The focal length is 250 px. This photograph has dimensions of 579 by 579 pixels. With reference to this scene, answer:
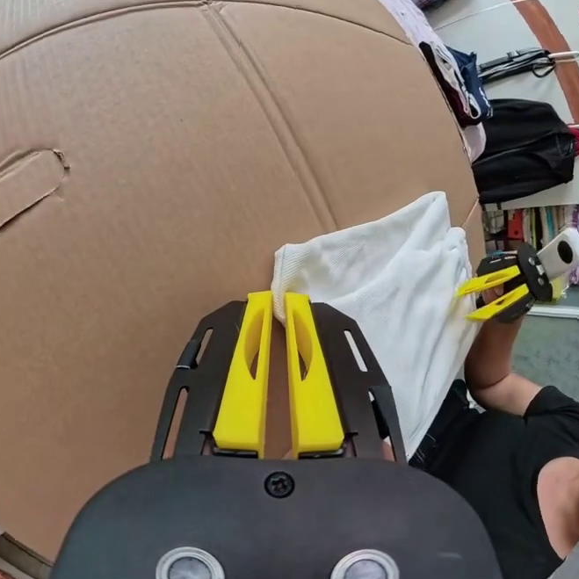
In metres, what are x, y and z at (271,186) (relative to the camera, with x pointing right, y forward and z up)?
(-0.020, 0.265, 0.117)

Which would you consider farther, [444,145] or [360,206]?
[444,145]

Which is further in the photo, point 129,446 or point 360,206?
point 360,206

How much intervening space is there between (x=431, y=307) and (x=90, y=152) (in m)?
0.492

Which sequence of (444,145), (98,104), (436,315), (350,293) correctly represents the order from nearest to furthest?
(98,104)
(350,293)
(436,315)
(444,145)

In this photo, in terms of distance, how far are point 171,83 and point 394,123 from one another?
435mm

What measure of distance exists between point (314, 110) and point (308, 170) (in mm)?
106

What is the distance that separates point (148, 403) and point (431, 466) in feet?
2.158

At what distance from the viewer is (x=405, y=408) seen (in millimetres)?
327

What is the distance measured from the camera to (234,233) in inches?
9.53

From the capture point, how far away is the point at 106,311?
0.176 metres

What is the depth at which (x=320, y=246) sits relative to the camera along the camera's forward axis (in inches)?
10.91

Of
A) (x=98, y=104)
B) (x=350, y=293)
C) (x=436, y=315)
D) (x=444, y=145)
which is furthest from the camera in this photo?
(x=444, y=145)

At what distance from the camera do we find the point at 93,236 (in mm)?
167

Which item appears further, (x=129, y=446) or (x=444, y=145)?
(x=444, y=145)

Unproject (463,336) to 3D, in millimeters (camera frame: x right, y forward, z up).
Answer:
(368, 441, -97)

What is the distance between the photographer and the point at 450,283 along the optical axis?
40.7 cm

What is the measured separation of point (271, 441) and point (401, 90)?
77.6 cm

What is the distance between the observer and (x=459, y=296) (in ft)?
1.376

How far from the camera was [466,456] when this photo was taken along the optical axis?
413 mm

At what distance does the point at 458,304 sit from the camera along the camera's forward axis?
426mm

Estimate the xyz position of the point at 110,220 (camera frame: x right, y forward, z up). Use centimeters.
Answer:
(-15.5, 17.5, 6.2)

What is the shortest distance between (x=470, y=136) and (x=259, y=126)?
1.216 metres
